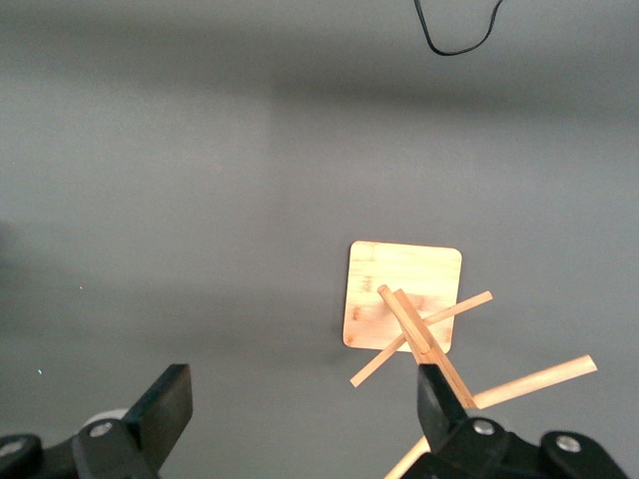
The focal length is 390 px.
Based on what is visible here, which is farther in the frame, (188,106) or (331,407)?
(331,407)

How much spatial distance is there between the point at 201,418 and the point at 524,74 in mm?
713

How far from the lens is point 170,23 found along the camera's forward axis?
549 mm

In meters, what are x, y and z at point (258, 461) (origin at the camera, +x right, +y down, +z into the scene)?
(-0.104, 0.357, 0.620)

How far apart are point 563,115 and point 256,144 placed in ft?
1.457

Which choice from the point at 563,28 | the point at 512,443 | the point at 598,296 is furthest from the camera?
the point at 598,296

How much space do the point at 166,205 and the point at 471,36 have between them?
505 mm

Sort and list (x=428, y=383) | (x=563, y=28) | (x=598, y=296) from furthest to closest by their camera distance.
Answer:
(x=598, y=296)
(x=563, y=28)
(x=428, y=383)

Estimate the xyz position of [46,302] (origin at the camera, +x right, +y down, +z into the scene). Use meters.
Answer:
(-0.433, 0.097, 0.601)

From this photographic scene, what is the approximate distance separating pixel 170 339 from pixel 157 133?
1.036ft

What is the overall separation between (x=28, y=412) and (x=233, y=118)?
0.578 meters

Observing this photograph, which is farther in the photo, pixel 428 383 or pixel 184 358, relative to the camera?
pixel 184 358

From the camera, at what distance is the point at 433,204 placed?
1.860ft

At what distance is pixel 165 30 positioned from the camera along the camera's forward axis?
0.551m

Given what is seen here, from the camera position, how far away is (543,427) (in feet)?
1.970

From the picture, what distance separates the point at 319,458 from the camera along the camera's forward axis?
617 mm

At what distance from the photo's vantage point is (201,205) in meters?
0.577

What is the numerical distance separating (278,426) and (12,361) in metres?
0.438

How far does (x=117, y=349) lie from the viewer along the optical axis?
60.6cm

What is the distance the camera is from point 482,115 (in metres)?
0.551

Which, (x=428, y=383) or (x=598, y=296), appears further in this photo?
(x=598, y=296)

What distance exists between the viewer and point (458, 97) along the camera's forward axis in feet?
1.803

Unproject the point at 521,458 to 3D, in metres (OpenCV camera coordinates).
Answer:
(0.052, 0.056, 0.099)
